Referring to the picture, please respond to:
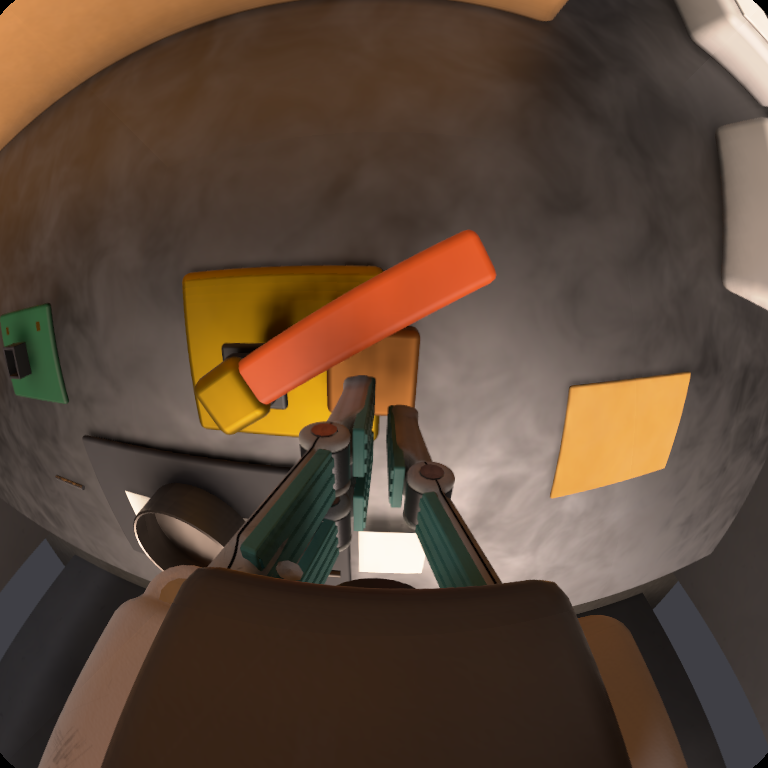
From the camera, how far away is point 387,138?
145 millimetres

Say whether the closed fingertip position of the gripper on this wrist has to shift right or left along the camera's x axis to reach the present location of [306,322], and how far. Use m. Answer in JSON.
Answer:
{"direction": "left", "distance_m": 0.027}

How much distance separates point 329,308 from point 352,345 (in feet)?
0.053

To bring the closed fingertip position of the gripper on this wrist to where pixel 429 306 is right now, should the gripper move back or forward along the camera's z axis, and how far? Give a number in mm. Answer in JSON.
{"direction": "back", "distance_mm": 19}

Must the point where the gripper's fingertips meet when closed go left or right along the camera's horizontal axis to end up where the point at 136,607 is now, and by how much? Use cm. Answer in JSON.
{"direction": "left", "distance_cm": 3.4}

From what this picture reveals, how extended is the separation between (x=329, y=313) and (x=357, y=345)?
0.016 m

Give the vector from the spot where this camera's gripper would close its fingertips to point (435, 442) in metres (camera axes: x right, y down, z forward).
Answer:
(0.036, 0.016, 0.081)

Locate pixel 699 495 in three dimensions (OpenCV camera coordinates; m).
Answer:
(0.398, 0.141, 0.247)

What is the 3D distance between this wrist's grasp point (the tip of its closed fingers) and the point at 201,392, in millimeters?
80

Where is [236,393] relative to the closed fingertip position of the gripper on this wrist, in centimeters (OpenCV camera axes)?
(-5.9, -1.9, -0.8)

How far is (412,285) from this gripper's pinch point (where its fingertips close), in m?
0.063

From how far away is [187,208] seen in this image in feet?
0.513

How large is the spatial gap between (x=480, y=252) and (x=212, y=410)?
0.411 feet

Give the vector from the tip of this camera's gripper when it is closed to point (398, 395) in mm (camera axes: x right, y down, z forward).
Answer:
(9, -17, 37)

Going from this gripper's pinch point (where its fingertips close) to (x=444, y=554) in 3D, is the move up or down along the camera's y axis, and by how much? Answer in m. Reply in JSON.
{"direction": "down", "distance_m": 0.018}

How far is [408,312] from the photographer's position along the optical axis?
0.113 meters

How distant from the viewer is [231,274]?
166 mm

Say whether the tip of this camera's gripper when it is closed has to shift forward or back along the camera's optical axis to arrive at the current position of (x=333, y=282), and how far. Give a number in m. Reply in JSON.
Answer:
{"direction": "forward", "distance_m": 0.038}

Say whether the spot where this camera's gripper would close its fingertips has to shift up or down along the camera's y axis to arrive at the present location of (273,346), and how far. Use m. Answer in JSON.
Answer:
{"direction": "up", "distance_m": 0.038}

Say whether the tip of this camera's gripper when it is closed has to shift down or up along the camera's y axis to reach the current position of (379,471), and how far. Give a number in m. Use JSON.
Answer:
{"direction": "down", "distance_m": 0.038}
